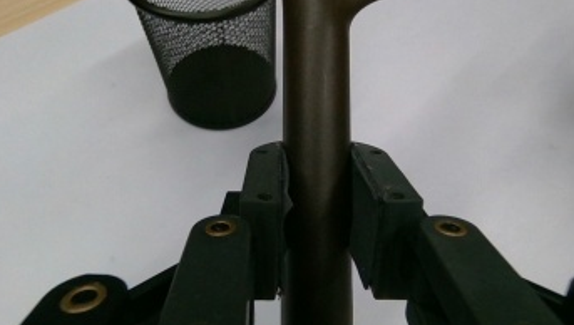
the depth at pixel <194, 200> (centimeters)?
23.7 centimeters.

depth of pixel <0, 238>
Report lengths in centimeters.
22.0 centimeters.

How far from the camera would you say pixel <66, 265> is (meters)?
0.213 meters.

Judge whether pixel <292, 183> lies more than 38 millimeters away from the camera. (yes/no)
Yes.

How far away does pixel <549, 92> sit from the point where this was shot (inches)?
11.6 inches.

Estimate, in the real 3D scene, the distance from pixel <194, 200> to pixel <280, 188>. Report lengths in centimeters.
17.2 centimeters.

